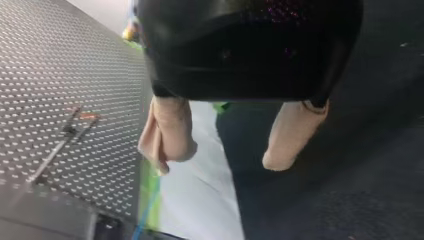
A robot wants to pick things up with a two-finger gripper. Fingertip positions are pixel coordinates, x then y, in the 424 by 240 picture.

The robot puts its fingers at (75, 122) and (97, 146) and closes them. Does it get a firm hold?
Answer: No

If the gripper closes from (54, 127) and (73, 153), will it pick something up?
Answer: Yes

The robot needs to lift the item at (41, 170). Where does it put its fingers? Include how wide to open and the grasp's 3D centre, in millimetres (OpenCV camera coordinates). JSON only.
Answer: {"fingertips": [[47, 135], [72, 150]], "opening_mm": 40, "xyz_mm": [-232, 20, 456]}

